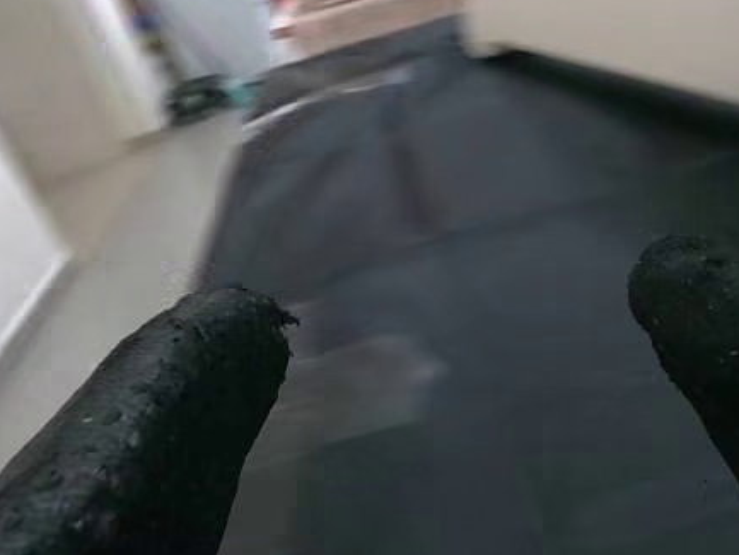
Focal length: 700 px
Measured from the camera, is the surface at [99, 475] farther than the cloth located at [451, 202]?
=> no
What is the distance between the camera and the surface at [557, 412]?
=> 23.2 cm
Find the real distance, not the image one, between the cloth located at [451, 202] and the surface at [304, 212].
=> 9.9 cm
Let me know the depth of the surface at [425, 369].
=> 27.4 cm
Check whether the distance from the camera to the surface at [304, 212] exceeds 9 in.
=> yes
